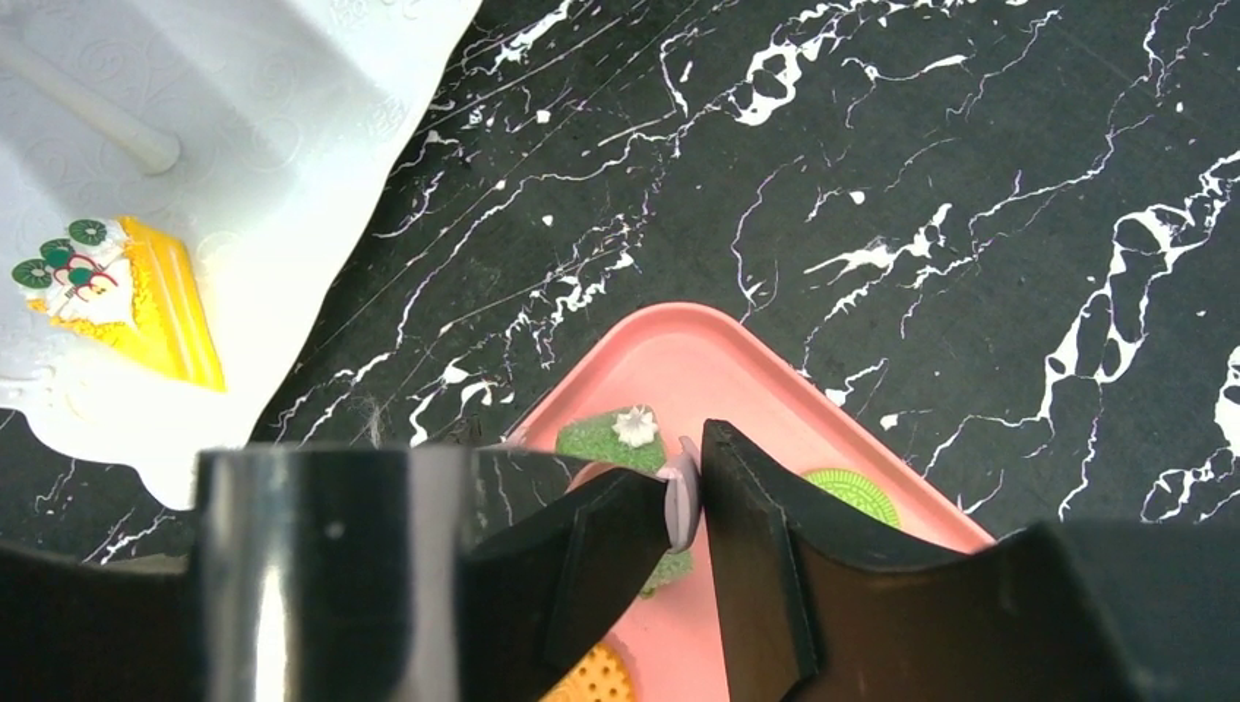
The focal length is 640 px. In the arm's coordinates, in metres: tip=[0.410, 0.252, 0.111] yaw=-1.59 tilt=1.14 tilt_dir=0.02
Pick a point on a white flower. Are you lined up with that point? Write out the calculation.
White flower: at (620, 436)
Going straight down, the gripper lands at: (609, 455)
Offset right in the image ≈ 0.004 m
Offset up in the image ≈ 0.005 m
Image right, in the arm's axes = (cos(yaw), sin(yaw)) = (cos(-1.59), sin(-1.59)) = (-0.019, -1.000)
Image up, in the arm's axes = (-sin(yaw), cos(yaw)) = (1.000, -0.019)
Move = offset right × image right + offset up × image up = 0.004 × (-0.019, -1.000) + 0.005 × (1.000, -0.019) = (0.005, -0.004) m
New position = tip + move = (0.410, 0.252) + (0.005, -0.004) = (0.415, 0.248) m
Length of the move = √(0.005² + (-0.004)²) = 0.006 m
Lined up (within 0.02 m)? 0.006 < 0.02, so yes
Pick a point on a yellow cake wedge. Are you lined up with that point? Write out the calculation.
Yellow cake wedge: at (133, 293)
Going straight down, the gripper lands at: (609, 455)
Offset right in the image ≈ -0.176 m
Offset up in the image ≈ 0.063 m
Image right, in the arm's axes = (cos(yaw), sin(yaw)) = (cos(-1.59), sin(-1.59)) = (-0.019, -1.000)
Image up, in the arm's axes = (-sin(yaw), cos(yaw)) = (1.000, -0.019)
Move = offset right × image right + offset up × image up = -0.176 × (-0.019, -1.000) + 0.063 × (1.000, -0.019) = (0.066, 0.175) m
New position = tip + move = (0.410, 0.252) + (0.066, 0.175) = (0.476, 0.427) m
Length of the move = √(0.066² + 0.175²) = 0.187 m
Lined up (within 0.02 m)? 0.187 ≥ 0.02, so no
